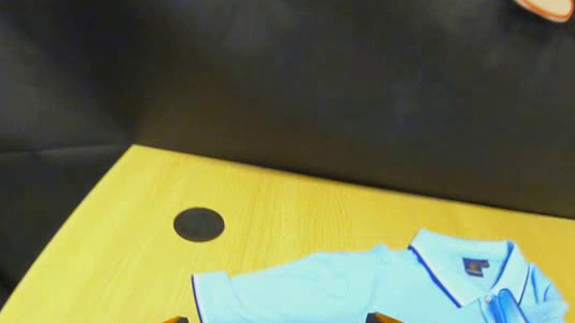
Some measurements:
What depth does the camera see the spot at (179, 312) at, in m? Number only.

0.232

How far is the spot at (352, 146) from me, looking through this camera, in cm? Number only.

42.9

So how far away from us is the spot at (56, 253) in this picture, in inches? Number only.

9.8

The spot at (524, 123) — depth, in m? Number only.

0.383

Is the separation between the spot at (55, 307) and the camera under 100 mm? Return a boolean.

false

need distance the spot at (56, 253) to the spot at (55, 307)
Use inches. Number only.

2.6

